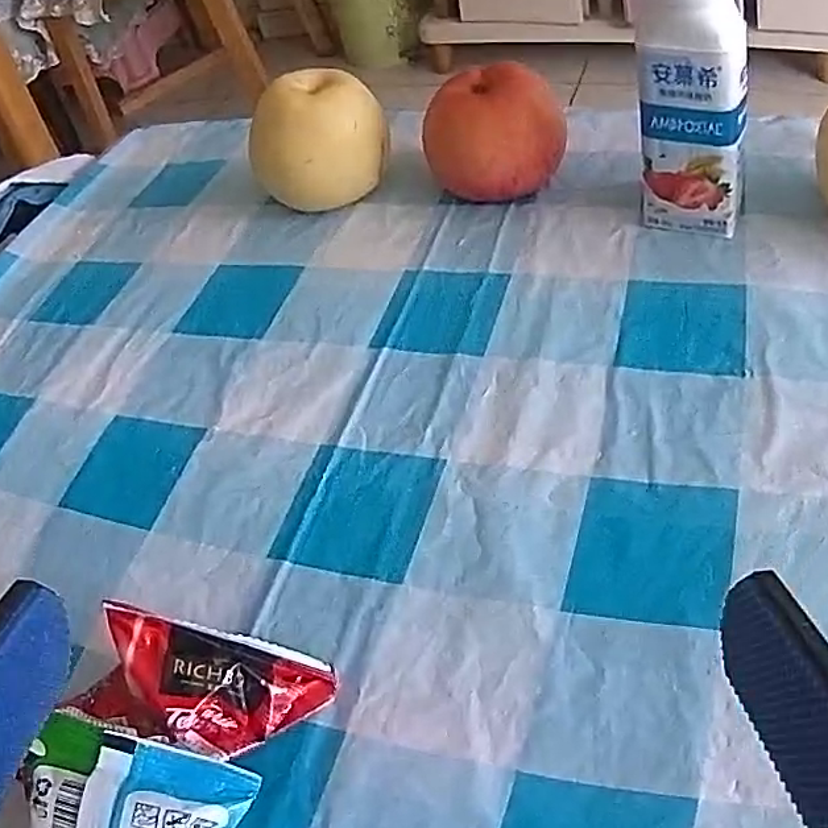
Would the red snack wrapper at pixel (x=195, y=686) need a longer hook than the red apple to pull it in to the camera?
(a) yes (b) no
b
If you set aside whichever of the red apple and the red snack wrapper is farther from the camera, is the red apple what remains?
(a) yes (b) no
b
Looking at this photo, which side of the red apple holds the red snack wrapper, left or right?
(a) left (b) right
a
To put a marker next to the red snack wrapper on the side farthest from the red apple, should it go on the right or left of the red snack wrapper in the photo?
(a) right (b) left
b
